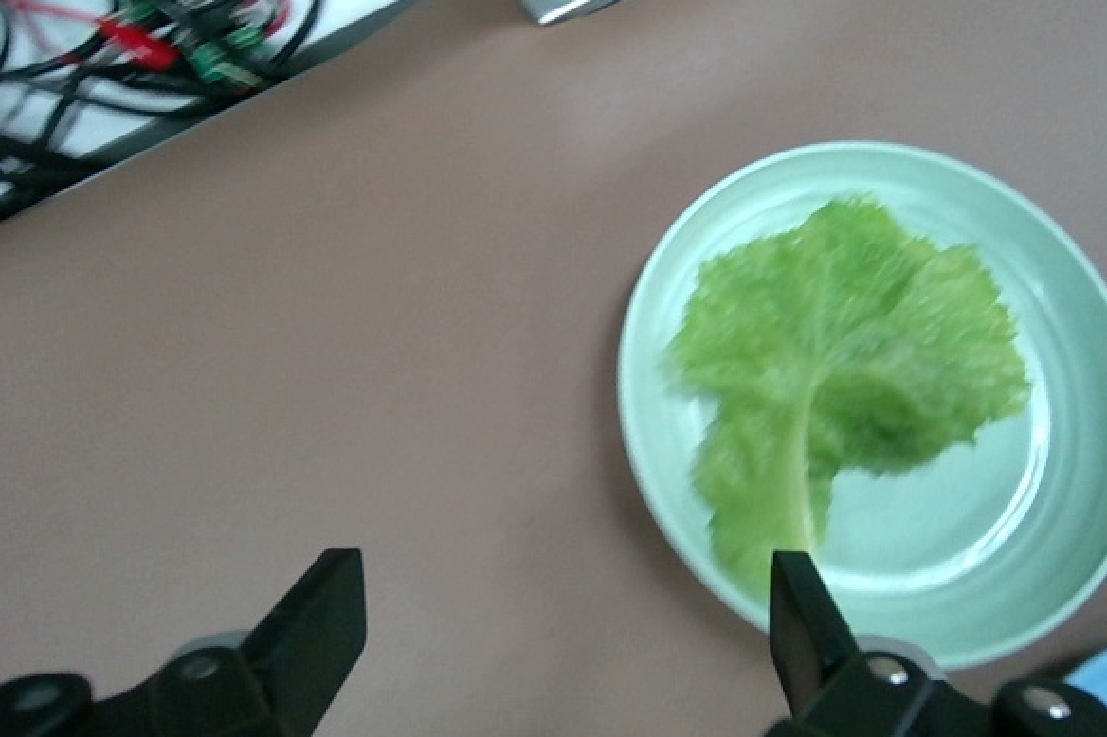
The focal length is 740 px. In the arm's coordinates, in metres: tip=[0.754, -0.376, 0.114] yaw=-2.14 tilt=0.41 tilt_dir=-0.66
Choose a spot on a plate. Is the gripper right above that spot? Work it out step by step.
Plate: pixel (958, 557)
Where the gripper would land: (574, 583)
Offset right in the picture ≈ 0.140 m
Offset up in the picture ≈ 0.005 m
Picture right, in the arm's axes = (cos(yaw), sin(yaw)) = (cos(-2.14), sin(-2.14)) = (-0.539, -0.842)
Picture up, in the arm's axes = (-sin(yaw), cos(yaw)) = (0.842, -0.539)
Move = offset right × picture right + offset up × picture up = 0.140 × (-0.539, -0.842) + 0.005 × (0.842, -0.539) = (-0.071, -0.121) m
Goal = tip + move = (0.754, -0.376) + (-0.071, -0.121) = (0.683, -0.497) m
Length of the move = √((-0.071)² + (-0.121)²) = 0.140 m
Lined up (within 0.02 m)? 0.140 ≥ 0.02, so no
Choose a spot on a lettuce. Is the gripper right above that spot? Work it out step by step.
Lettuce: pixel (848, 343)
Where the gripper would land: (574, 583)
Offset right in the picture ≈ 0.102 m
Offset up in the picture ≈ 0.083 m
Picture right, in the arm's axes = (cos(yaw), sin(yaw)) = (cos(-2.14), sin(-2.14)) = (-0.539, -0.842)
Picture up, in the arm's axes = (-sin(yaw), cos(yaw)) = (0.842, -0.539)
Move = offset right × picture right + offset up × picture up = 0.102 × (-0.539, -0.842) + 0.083 × (0.842, -0.539) = (0.015, -0.131) m
Goal = tip + move = (0.754, -0.376) + (0.015, -0.131) = (0.769, -0.507) m
Length of the move = √(0.015² + (-0.131)²) = 0.132 m
Lined up (within 0.02 m)? 0.132 ≥ 0.02, so no
